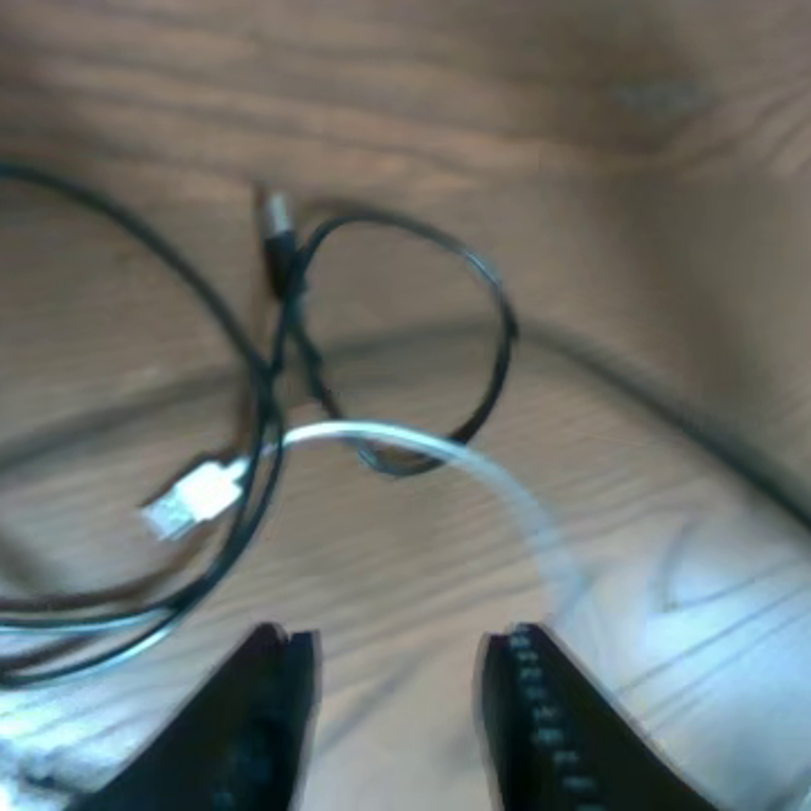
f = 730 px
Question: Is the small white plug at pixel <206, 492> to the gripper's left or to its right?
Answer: left

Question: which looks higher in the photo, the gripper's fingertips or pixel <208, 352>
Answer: pixel <208, 352>

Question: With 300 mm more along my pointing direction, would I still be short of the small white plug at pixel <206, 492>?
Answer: nope

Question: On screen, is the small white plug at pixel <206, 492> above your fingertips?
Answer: yep

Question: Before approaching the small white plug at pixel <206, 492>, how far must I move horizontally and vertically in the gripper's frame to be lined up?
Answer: 62 mm to the left, 57 mm down

